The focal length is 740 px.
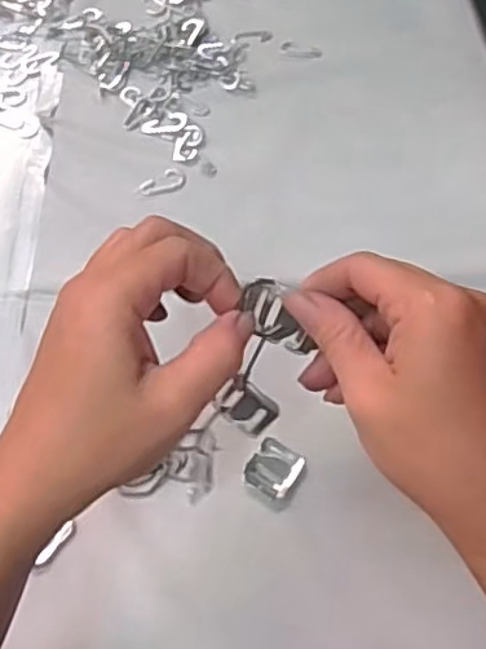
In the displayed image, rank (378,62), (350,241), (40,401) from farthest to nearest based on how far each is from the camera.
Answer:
(378,62), (350,241), (40,401)

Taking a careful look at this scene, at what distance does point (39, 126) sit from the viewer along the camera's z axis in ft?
2.020

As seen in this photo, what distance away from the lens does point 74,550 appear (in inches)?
18.06

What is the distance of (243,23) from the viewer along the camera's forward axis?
68.0 cm

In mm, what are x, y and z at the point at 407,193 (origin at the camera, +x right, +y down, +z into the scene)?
(130, -105, 591)

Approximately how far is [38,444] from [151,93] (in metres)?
0.442

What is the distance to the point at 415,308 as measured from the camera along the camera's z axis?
0.886ft

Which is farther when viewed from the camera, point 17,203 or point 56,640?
point 17,203

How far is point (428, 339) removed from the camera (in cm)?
26.5

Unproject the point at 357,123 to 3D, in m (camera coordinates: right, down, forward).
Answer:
(0.097, -0.171, 0.621)

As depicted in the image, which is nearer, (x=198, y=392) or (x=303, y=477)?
(x=198, y=392)

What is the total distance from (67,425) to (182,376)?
0.045 metres

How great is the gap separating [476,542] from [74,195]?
1.374ft

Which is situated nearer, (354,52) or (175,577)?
(175,577)

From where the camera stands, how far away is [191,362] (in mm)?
282

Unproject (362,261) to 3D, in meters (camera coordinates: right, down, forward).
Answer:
(0.046, -0.025, 0.293)

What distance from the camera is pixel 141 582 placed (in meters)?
0.455

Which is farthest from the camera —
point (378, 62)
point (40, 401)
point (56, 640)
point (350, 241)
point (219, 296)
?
point (378, 62)

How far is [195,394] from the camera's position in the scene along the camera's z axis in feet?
0.921

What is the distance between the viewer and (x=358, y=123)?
0.621 meters

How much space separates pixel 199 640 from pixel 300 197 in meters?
0.326

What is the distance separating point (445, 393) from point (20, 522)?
154 mm

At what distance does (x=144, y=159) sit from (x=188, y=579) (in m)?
0.324
